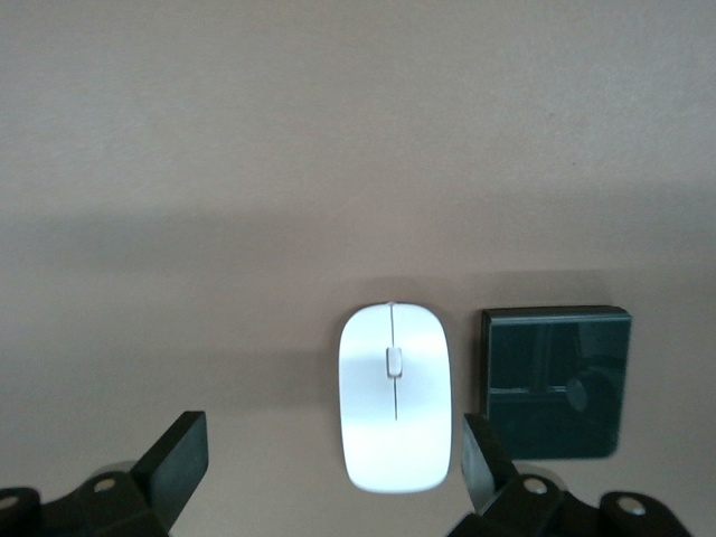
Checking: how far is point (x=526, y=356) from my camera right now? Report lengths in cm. I'd say 22.1 centimeters.
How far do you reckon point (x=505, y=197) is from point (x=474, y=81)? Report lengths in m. Around 0.058 meters, point to point.
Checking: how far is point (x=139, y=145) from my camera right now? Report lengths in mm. About 216 millimeters from the camera.
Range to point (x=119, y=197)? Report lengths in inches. About 8.7 inches from the camera.
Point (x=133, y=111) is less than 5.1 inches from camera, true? No.
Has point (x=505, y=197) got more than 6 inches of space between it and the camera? Yes.
